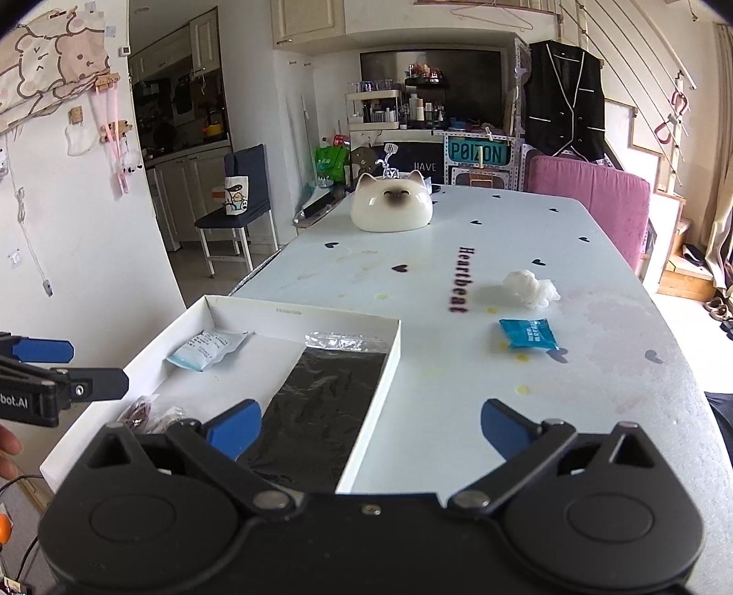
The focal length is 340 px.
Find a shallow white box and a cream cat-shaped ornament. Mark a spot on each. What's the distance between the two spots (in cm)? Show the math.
Shallow white box: pixel (253, 372), depth ≈ 36.1 cm
Cream cat-shaped ornament: pixel (385, 203), depth ≈ 65.1 cm
Gap in the image plane ≈ 32.8 cm
Depth gap = 65.1 - 36.1 = 29.0 cm
Distance = √(gap in the image plane² + depth gap²) = √(32.8² + 29.0²) = 43.8 cm
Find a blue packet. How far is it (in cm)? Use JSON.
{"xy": [525, 333], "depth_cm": 37.2}
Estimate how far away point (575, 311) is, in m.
0.42
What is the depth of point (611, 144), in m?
1.35
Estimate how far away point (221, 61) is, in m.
1.65
